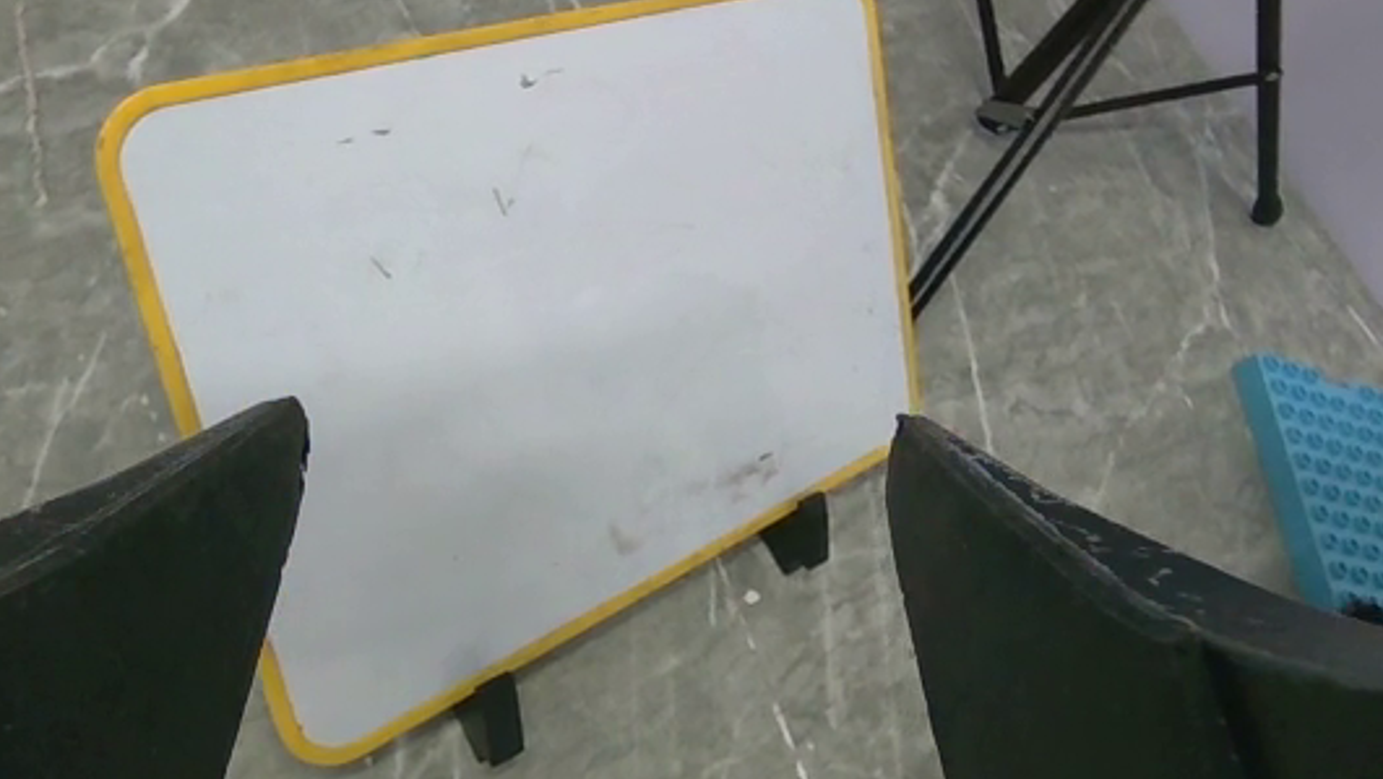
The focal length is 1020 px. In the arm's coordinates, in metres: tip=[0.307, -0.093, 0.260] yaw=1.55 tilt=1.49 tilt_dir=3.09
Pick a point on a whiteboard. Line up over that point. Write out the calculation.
Whiteboard: at (566, 267)
Going straight down, the gripper lands at: (367, 741)
Offset right in the picture ~ 0.033 m
Offset up in the picture ~ 0.139 m
Picture right, in the arm's axes = (cos(yaw), sin(yaw)) = (cos(1.55), sin(1.55)) = (0.021, 1.000)
Picture up, in the arm's axes = (-sin(yaw), cos(yaw)) = (-1.000, 0.021)
Move = offset right * picture right + offset up * picture up = 0.033 * (0.021, 1.000) + 0.139 * (-1.000, 0.021) = (-0.138, 0.036) m
New position = tip + move = (0.307, -0.093) + (-0.138, 0.036) = (0.169, -0.057) m
Distance to move = sqrt((-0.138)**2 + 0.036**2) = 0.143 m
Lined up already (within 0.02 m)? 0.143 >= 0.02, so no
